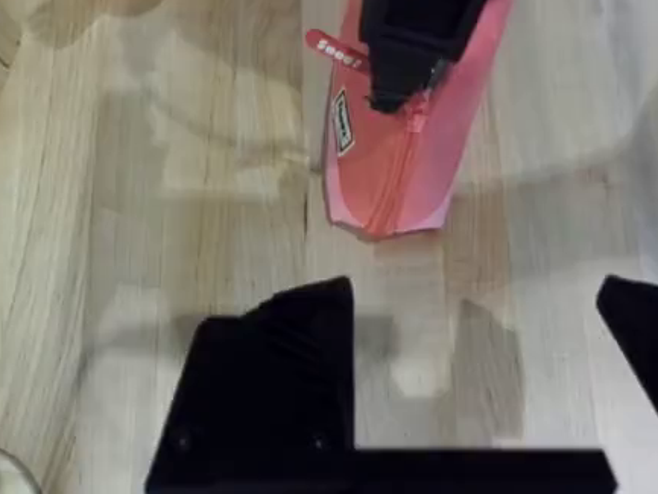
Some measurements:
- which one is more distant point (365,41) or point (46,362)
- point (46,362)
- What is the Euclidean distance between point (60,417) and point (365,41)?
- about 281 millimeters
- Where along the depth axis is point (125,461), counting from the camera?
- about 329 millimeters
